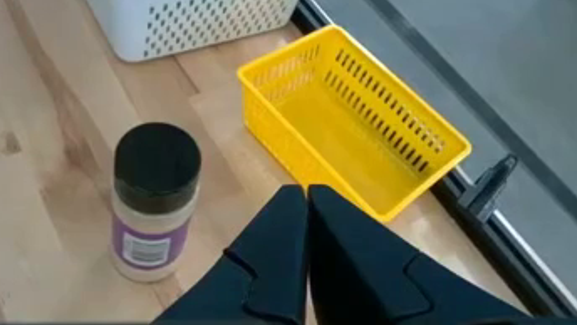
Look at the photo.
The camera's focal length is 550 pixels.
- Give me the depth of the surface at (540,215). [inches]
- I'd estimate 62.7 inches.
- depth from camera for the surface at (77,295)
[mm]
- Its depth is about 337 millimetres.
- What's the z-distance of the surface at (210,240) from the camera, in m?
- 0.379 metres, roughly.
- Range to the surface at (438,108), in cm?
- It's 174.2 centimetres away.
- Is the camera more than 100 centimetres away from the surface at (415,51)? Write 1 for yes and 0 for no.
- 1
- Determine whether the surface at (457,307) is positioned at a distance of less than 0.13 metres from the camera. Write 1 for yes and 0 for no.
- 1
